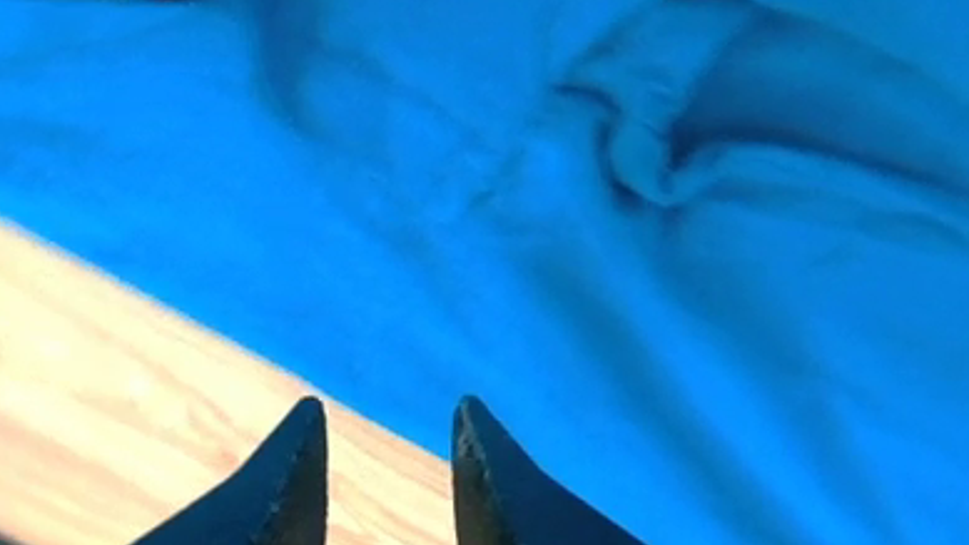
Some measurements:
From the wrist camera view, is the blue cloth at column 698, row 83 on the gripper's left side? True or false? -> False.
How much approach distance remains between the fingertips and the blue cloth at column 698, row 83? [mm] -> 68 millimetres.
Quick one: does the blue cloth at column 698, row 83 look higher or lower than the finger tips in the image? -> Higher.
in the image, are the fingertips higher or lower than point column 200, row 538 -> Higher.
